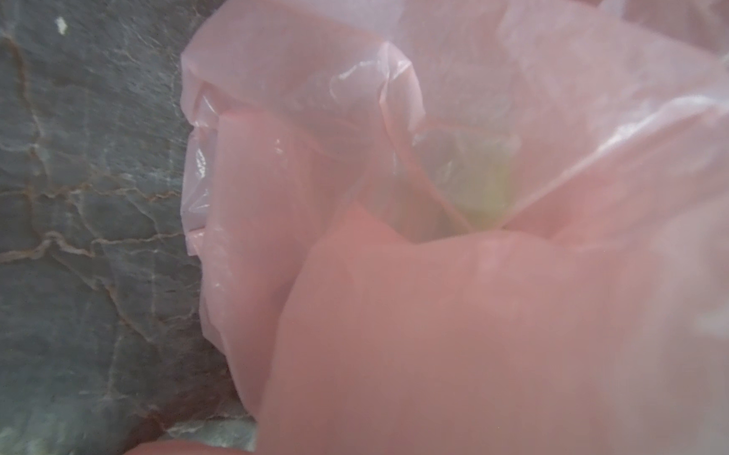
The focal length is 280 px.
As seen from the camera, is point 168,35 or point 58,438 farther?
point 168,35

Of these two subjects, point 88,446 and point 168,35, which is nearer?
point 88,446

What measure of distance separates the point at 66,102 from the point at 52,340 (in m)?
0.077

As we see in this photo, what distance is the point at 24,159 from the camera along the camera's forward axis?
0.091 metres

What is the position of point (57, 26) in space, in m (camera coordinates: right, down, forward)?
(-0.111, -0.068, 0.098)

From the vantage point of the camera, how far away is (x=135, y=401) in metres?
0.100

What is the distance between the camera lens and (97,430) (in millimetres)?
94

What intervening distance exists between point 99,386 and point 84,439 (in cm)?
1.6

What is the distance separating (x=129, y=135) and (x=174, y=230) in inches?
1.48

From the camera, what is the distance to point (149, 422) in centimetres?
10.1

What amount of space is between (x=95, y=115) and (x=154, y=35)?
0.039 m

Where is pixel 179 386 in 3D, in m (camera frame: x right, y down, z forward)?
(-0.071, 0.057, 0.106)

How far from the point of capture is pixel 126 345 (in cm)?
10.0

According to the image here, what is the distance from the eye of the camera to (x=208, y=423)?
0.359ft

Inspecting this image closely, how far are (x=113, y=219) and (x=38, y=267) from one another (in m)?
0.024

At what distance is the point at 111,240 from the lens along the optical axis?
0.100 meters

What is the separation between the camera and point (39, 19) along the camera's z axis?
0.096m

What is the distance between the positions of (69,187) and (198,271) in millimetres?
50

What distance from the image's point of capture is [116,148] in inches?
4.07

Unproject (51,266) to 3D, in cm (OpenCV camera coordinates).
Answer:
(-10.5, 1.2, 9.2)
